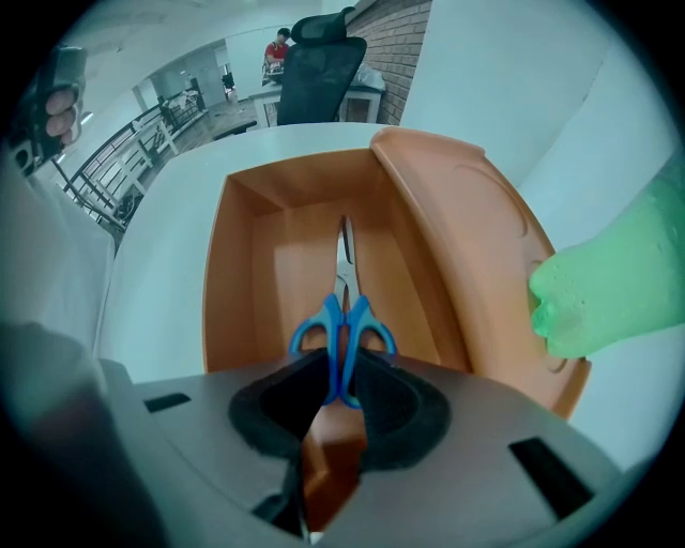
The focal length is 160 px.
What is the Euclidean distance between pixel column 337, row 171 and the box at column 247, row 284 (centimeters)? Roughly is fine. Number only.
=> 12
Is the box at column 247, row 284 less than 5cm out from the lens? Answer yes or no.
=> no
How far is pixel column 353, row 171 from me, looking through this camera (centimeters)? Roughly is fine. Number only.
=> 13
